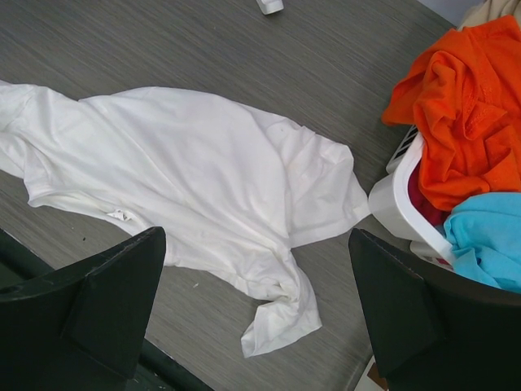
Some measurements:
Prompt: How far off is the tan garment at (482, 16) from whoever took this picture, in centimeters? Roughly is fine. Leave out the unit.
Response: 37

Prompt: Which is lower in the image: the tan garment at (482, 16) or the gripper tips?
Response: The gripper tips

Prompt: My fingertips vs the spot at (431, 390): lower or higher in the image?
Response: Higher

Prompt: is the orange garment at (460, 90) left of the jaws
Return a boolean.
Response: False

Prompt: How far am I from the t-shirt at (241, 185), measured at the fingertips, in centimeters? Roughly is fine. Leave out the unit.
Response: 30

